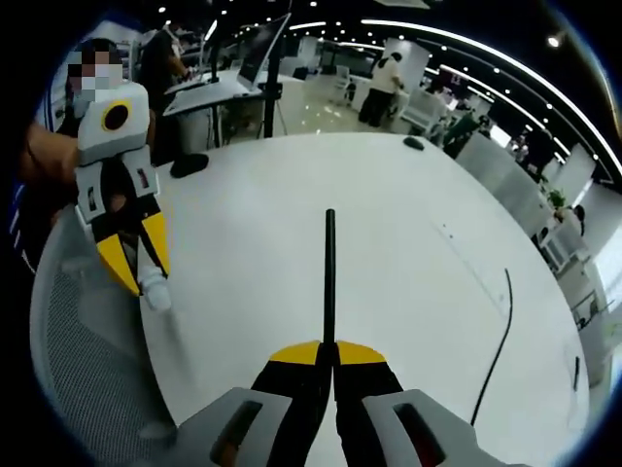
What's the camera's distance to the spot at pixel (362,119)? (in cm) 309.1 centimetres
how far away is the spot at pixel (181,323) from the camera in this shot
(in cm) 20.8 centimetres
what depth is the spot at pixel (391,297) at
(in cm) 29.3 centimetres
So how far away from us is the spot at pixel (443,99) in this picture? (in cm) 191.3 centimetres
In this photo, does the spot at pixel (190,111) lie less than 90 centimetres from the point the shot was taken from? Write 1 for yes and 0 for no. 1
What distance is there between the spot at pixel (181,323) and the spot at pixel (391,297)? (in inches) 11.9 inches
